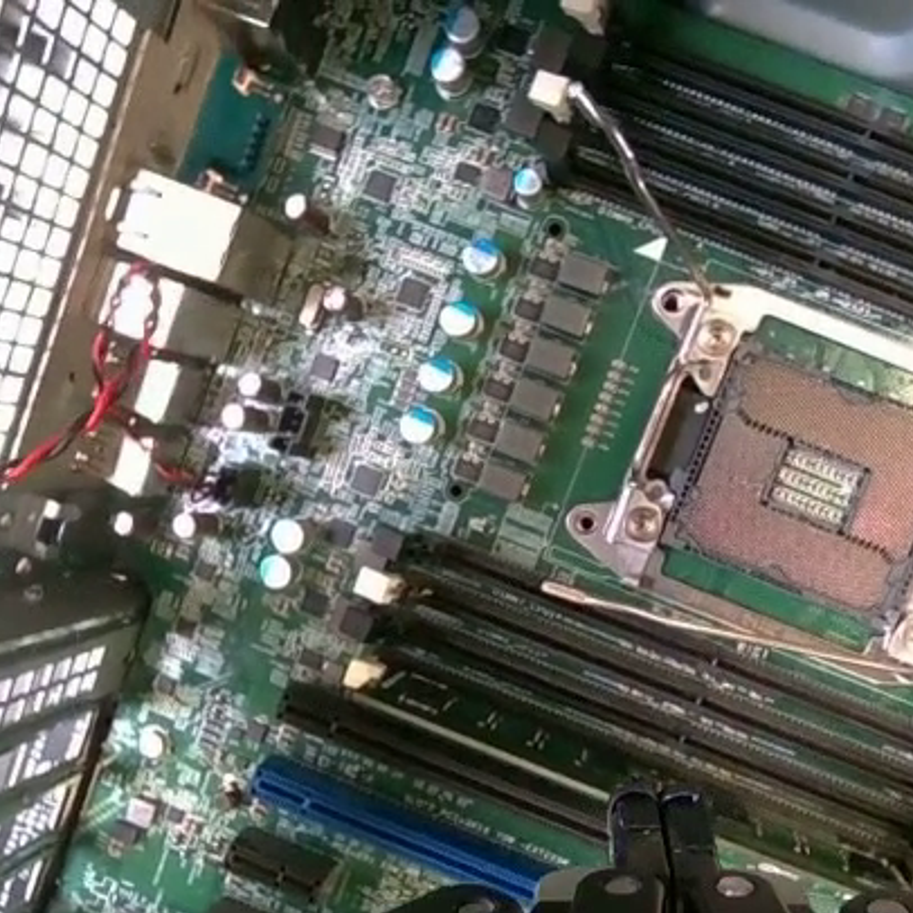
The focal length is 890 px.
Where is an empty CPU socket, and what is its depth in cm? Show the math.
Position in the image: (821, 482)
Edges: (779, 584), (854, 386)
Size in the image = sqrt((854 - 779)^2 + (584 - 386)^2) = 212 px
Physical size: about 4.9 cm
Depth = focal length * physical size / size in the image = 890 * 4.9 / 212 = 20.6 cm
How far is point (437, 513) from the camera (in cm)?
21.6
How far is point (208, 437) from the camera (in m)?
0.217
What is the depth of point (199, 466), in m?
0.218
